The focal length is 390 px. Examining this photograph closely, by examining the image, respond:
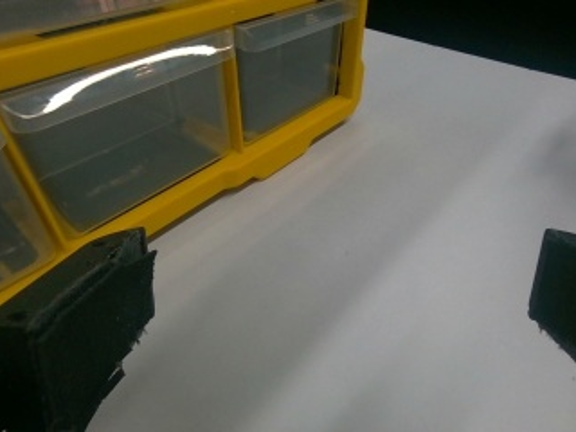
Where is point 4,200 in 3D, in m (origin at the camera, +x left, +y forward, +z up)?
(0.121, 0.171, 0.007)

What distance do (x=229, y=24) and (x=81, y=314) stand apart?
7.45 inches

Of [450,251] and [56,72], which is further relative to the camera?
[450,251]

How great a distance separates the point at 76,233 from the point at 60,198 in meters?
0.023

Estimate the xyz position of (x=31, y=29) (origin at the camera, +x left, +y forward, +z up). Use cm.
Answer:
(9.8, 15.4, 7.2)

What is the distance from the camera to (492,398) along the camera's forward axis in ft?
0.565

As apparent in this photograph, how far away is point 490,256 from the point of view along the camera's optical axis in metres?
0.235

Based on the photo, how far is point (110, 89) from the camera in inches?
6.93

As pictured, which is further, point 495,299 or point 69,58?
point 495,299

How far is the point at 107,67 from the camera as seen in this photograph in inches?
6.88

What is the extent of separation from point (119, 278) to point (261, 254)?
6.28 inches

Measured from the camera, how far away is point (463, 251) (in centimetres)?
23.9

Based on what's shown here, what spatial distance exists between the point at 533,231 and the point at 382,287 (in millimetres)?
118

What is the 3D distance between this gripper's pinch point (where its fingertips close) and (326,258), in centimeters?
12.3

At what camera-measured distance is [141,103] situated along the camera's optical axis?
7.96 inches

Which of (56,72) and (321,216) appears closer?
(56,72)

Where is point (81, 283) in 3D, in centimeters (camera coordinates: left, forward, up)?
(3.6, 6.9, -1.2)

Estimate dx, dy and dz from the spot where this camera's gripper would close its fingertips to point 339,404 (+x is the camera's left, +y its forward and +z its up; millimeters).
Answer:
(-8, 59, -76)

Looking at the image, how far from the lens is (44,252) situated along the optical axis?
196 mm

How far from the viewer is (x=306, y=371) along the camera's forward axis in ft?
0.601

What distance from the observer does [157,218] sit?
23.5cm

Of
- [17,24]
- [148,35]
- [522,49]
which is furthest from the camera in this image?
[522,49]

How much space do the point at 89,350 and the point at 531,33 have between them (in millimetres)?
579

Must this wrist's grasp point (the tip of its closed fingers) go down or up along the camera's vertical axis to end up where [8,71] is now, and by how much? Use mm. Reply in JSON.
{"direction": "up", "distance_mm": 61}

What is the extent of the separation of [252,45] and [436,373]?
0.652 feet

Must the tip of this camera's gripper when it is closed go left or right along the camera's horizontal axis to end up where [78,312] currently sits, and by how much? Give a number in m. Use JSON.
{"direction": "left", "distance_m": 0.050}

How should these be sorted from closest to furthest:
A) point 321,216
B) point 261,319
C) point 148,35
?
point 148,35 < point 261,319 < point 321,216
